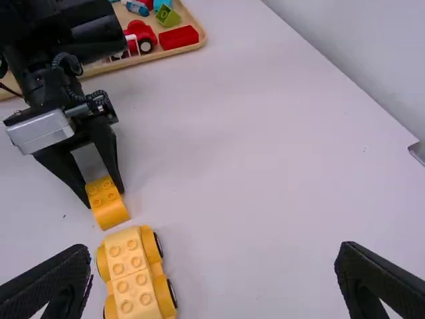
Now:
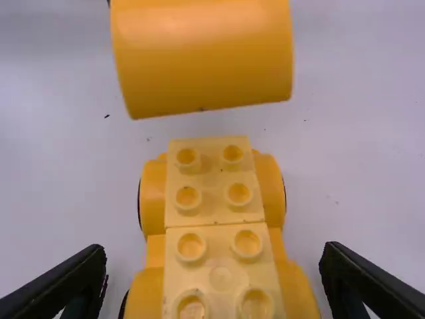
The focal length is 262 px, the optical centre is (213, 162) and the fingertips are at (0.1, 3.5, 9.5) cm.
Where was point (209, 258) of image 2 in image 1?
[128, 287]
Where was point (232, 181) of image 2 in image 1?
[132, 256]
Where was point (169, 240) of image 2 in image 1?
[113, 285]
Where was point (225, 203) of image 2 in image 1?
[131, 265]
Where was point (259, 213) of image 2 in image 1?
[144, 265]
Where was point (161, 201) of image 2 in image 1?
[107, 268]
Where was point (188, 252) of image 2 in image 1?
[121, 288]
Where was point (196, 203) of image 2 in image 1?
[120, 269]
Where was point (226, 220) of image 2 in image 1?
[133, 272]
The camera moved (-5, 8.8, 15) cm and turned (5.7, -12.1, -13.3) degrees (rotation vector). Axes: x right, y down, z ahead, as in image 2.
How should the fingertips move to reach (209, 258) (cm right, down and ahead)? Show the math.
Same point in image 1: (128, 287)
Lens distortion: small
With the camera's turn undone = (128, 287) rotated by (-5.7, 12.1, 13.3) degrees = (154, 295)
Parallax in x = 154 − 209 = -55 px
Pixels from centre = 154 − 213 = -59 px
Depth = (focal length × move right − pixels from centre × move ahead) ÷ parallax = (262 × (-5) − (-59) × 15) ÷ (-55) = (-1310 − (-885)) ÷ (-55) = -425 ÷ (-55) = 7.7 cm
Right of the camera = (x − centre x) × depth ÷ focal length = (209 − 213) × 7.7 ÷ 262 = -0.1 cm
Down from the camera = (y − centre y) × depth ÷ focal length = (258 − 162) × 7.7 ÷ 262 = 2.8 cm
Offset = (right, down, depth) − fingertips = (-0.1, 2.8, 7.7) − (0.1, 3.5, 9.5) = (-0.2, -0.7, -1.8) cm
If I closed now, would that point be between the fingertips? maybe
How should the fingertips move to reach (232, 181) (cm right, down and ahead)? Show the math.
Same point in image 1: (132, 256)
Lens distortion: small
With the camera's turn undone = (132, 256) rotated by (-5.7, 12.1, 13.3) degrees = (166, 266)
Parallax in y = 266 − 181 = 85 px
Pixels from centre = 266 − 162 = 104 px
Depth = (focal length × move down − pixels from centre × move ahead) ÷ parallax = (262 × 8.8 − 104 × 15) ÷ 85 = (2305.6 − 1560) ÷ 85 = 745.6 ÷ 85 = 8.8 cm
Right of the camera = (x − centre x) × depth ÷ focal length = (232 − 213) × 8.8 ÷ 262 = 0.6 cm
Down from the camera = (y − centre y) × depth ÷ focal length = (181 − 162) × 8.8 ÷ 262 = 0.6 cm
Offset = (right, down, depth) − fingertips = (0.6, 0.6, 8.8) − (0.1, 3.5, 9.5) = (0.5, -2.9, -0.7) cm
If I closed now, would that point be between the fingertips? no
